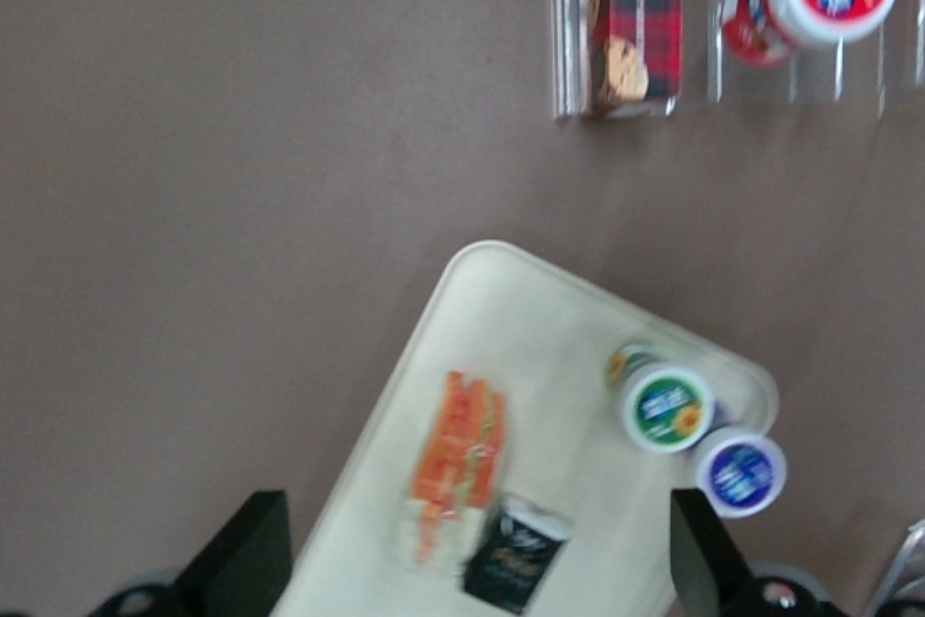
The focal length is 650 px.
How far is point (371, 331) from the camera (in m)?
0.466
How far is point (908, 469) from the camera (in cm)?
50.2
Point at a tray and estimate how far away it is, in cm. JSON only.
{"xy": [551, 356], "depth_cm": 47.3}
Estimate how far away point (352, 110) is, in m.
0.446
